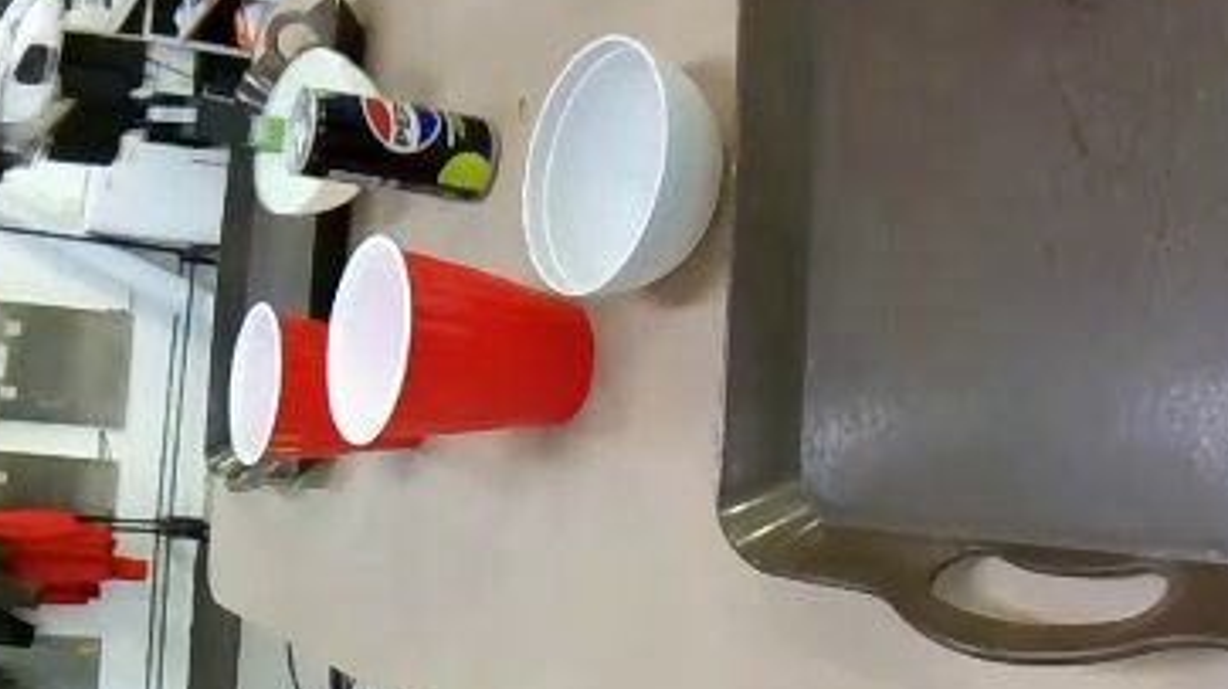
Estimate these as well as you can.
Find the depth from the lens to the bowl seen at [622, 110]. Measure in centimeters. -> approx. 54.4 centimeters
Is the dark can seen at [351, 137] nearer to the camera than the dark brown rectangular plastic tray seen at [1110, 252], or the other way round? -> the dark brown rectangular plastic tray
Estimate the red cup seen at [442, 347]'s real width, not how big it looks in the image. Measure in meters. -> approx. 0.077 meters
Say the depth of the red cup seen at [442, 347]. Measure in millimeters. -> approx. 540 millimeters
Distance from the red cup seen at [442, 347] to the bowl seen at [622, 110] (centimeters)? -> approx. 13.8 centimeters
